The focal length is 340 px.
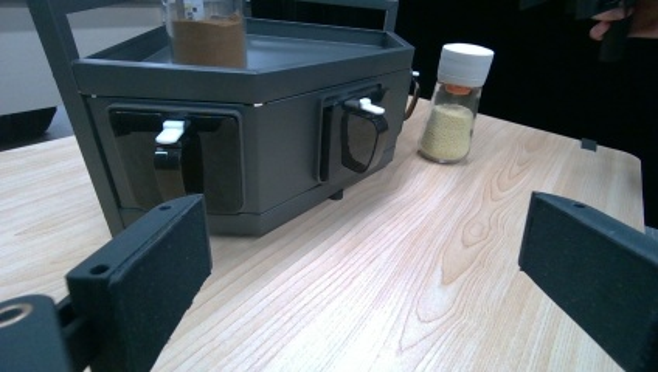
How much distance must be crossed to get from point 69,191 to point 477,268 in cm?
39.7

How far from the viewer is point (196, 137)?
9.78 inches

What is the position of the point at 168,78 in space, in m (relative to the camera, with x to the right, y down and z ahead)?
(-0.112, -0.076, 0.235)

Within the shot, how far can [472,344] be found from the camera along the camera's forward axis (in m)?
0.214

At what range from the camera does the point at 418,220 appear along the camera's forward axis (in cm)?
33.8

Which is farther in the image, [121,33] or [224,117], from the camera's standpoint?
[121,33]

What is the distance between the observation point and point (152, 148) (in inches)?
9.98

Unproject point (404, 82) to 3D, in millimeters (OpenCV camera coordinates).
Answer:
(89, -120, 391)

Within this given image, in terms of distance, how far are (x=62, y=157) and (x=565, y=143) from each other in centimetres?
76.1

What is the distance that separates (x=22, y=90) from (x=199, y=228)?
156.8 cm

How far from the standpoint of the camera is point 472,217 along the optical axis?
349mm

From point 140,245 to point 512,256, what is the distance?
310 millimetres

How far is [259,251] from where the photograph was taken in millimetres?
278

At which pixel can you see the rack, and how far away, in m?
(241, 140), 0.256 m

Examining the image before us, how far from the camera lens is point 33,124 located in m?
1.408

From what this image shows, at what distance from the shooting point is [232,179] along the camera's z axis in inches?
10.63

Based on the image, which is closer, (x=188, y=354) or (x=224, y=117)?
(x=188, y=354)

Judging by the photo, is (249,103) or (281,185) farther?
(281,185)
